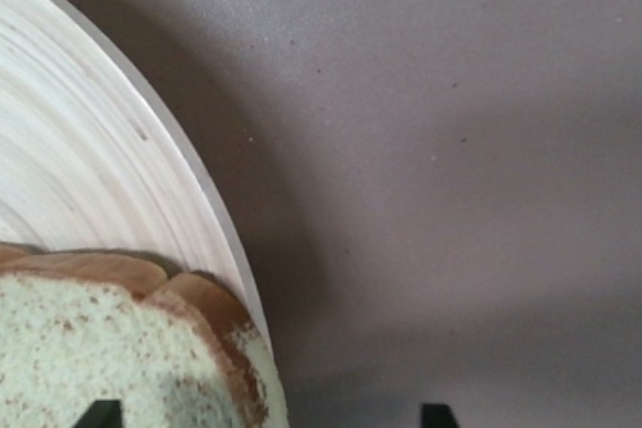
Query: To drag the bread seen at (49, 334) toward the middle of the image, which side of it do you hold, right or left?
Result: Right
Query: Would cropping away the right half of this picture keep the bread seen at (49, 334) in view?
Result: Yes
